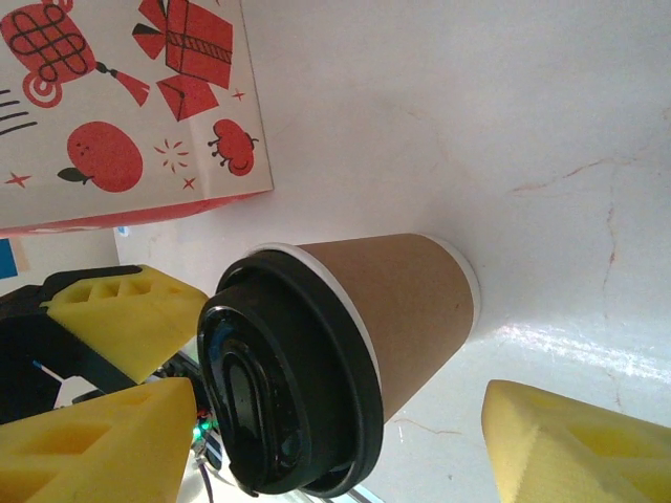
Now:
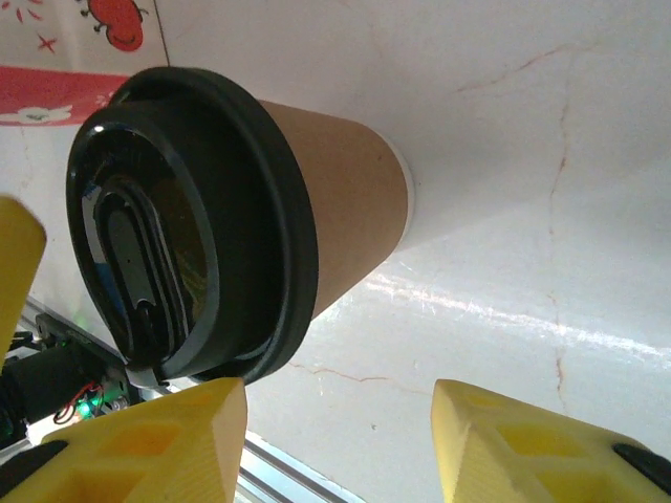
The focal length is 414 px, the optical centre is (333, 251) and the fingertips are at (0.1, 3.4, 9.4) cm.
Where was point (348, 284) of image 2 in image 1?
[422, 380]
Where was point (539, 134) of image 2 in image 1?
[588, 231]
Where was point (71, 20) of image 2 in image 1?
[205, 162]
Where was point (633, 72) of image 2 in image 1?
[670, 184]
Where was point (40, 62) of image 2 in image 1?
[184, 198]
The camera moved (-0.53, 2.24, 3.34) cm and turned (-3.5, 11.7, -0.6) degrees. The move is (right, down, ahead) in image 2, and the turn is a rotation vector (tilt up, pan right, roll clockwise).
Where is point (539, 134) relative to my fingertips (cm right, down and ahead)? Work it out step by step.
In image 1: (588, 231)
Lens distortion: small
With the camera's turn undone = (588, 231) rotated by (3.5, -11.7, 0.6) degrees = (484, 211)
Parallax in y = 211 - 134 = 77 px
Pixels from centre = 211 - 251 = -40 px
Depth = (focal length · move down - pixels from centre · move ahead) / parallax = (414 · 2.24 - (-40) · 3.34) / 77 = (927.36 - (-133.6)) / 77 = 1060.96 / 77 = 13.8 cm
Right of the camera = (x - centre x) · depth / focal length = (539 - 333) · 13.8 / 414 = 6.9 cm
Down from the camera = (y - centre y) · depth / focal length = (134 - 251) · 13.8 / 414 = -3.9 cm
From the fingertips = (right, down, depth) - fingertips = (6.9, -3.9, 13.8) - (0.1, 3.4, 9.4) = (6.8, -7.3, 4.4) cm
Is that point where the fingertips would close? no
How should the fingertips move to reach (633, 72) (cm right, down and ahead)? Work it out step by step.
In image 1: (670, 184)
Lens distortion: small
With the camera's turn undone = (670, 184) rotated by (3.5, -11.7, 0.6) degrees = (551, 171)
Parallax in y = 171 - 72 = 99 px
Pixels from centre = 171 - 251 = -80 px
Depth = (focal length · move down - pixels from centre · move ahead) / parallax = (414 · 2.24 - (-80) · 3.34) / 99 = (927.36 - (-267.2)) / 99 = 1194.56 / 99 = 12.1 cm
Right of the camera ≈ 8.9 cm
Down from the camera ≈ -5.3 cm
From the fingertips = (right, down, depth) - fingertips = (8.9, -5.3, 12.1) - (0.1, 3.4, 9.4) = (8.8, -8.7, 2.7) cm
Is that point where the fingertips would close? no
